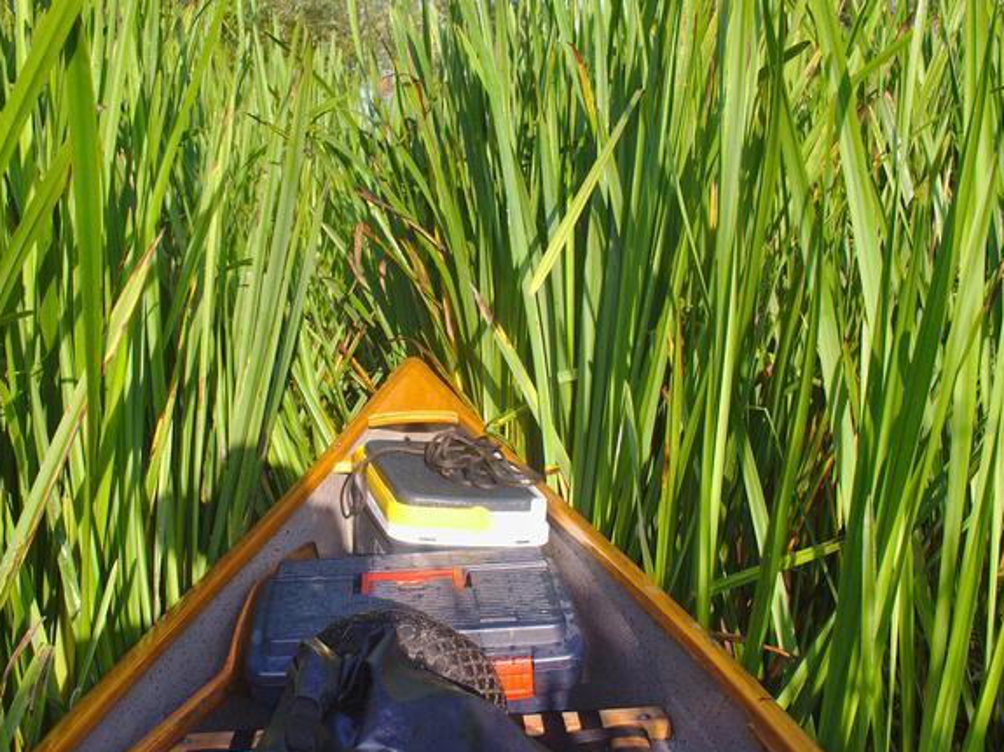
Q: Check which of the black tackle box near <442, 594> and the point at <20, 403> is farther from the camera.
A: The black tackle box near <442, 594>
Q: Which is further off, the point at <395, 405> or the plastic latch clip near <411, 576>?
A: The point at <395, 405>
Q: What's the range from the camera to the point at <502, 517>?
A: 152 cm
